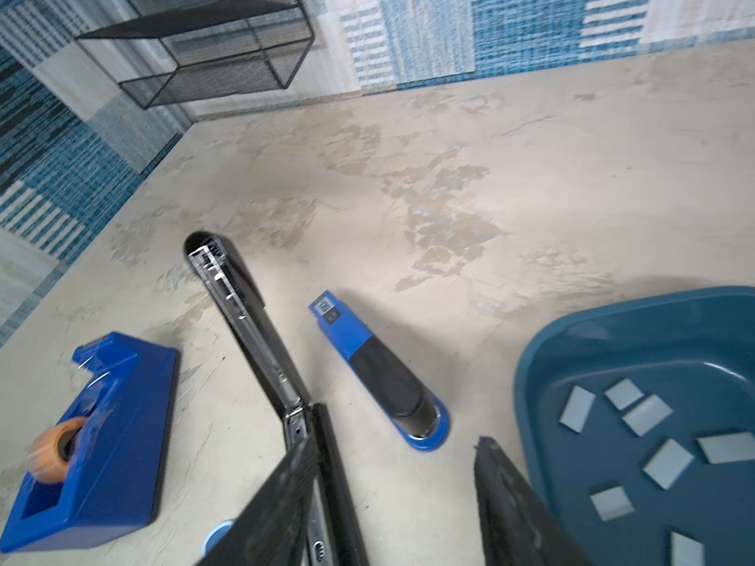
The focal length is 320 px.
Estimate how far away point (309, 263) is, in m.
0.36
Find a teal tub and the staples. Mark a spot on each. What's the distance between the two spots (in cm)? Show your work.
Teal tub: at (534, 353), depth ≈ 18.1 cm
Staples: at (667, 462), depth ≈ 18.5 cm
Offset across the image ≈ 10.0 cm
Depth offset = 18.5 − 18.1 = 0.4 cm
Distance = √(offset across the image² + depth offset²) = √(10.0² + 0.4²) = 10.0 cm
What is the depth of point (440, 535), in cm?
20.4
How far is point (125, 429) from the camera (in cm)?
26.1
